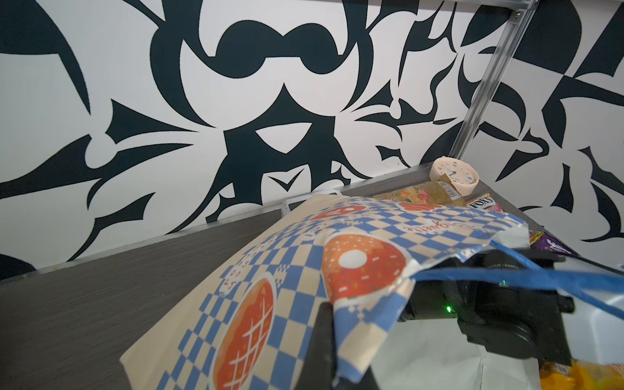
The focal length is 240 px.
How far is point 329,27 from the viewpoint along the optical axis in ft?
1.374

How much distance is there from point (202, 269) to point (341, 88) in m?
0.427

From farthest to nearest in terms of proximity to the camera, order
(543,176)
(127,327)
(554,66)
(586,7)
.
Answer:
(543,176), (554,66), (586,7), (127,327)

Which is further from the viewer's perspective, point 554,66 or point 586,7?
point 554,66

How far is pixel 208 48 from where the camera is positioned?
1.211ft

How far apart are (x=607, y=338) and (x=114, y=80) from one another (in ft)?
1.902

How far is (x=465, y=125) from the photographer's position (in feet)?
2.518

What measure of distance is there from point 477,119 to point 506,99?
0.096 meters

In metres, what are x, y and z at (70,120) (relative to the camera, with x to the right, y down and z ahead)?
(-0.335, -0.098, 0.359)

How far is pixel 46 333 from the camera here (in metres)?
0.369

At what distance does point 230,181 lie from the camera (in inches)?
20.62

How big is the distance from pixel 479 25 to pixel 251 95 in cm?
59.6

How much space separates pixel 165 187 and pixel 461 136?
2.864 feet

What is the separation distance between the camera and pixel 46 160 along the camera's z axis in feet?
1.238

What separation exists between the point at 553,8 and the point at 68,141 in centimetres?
101.3

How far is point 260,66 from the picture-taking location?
0.413m

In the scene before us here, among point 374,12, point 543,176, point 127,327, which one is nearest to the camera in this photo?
point 127,327

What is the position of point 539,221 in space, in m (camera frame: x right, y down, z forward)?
(0.668, 0.074, 0.653)

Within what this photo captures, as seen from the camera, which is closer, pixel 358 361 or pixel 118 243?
pixel 358 361

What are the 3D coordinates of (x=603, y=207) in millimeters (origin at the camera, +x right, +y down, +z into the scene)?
(702, 28, 521)

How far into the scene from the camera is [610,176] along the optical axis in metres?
0.498

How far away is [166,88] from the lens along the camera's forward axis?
38.0 cm

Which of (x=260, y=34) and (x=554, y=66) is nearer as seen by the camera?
(x=260, y=34)
